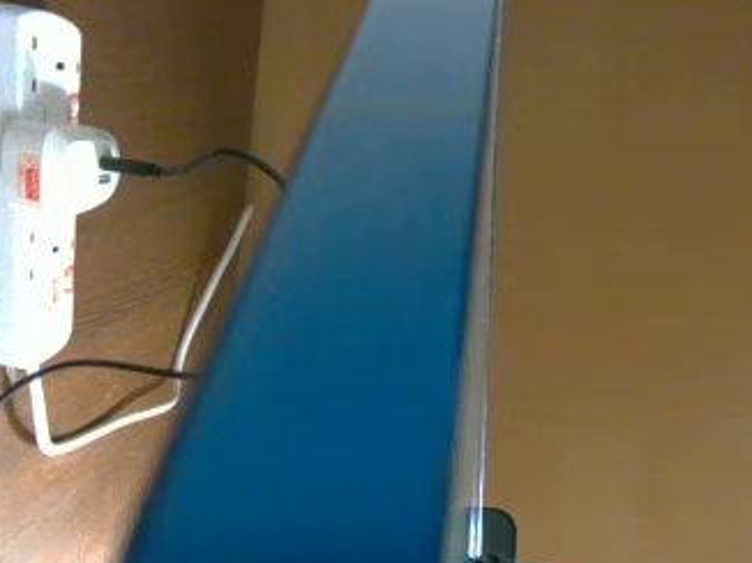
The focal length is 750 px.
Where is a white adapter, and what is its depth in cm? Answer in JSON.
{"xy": [42, 178], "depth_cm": 39.2}
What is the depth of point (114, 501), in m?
0.669
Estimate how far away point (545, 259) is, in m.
0.771
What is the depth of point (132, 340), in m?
0.637
